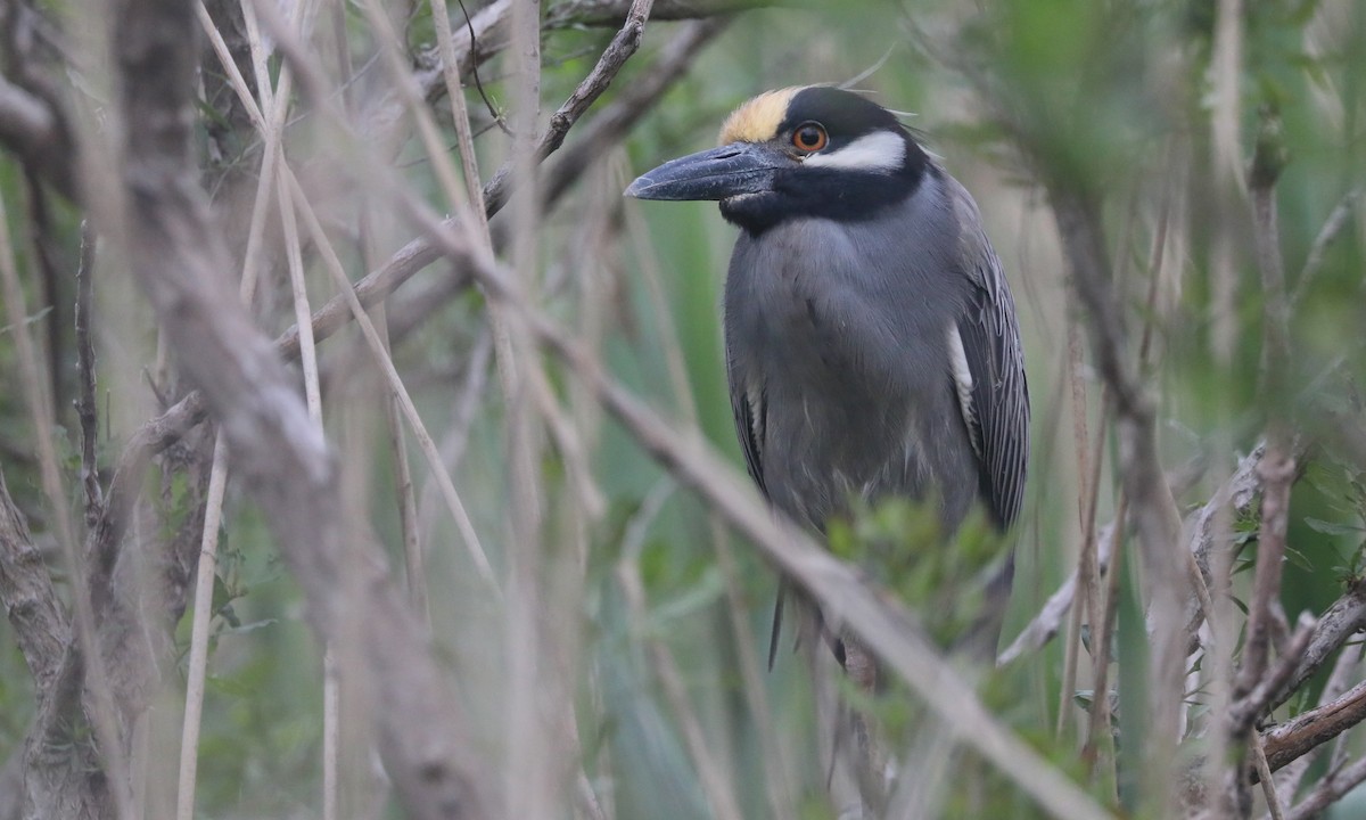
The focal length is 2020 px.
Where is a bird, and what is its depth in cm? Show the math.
Position in the image: (860, 319)
Endpoints: (770, 93), (990, 650)
Apparent size = √((990 − 770)² + (650 − 93)²) = 599 px
Real size ≈ 28.0 cm
Distance from the camera = focal length × real size ÷ apparent size = 2020 × 28.0 ÷ 599 = 94.4 cm
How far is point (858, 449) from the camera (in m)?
0.956
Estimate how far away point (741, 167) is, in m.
0.923
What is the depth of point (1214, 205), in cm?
59.9
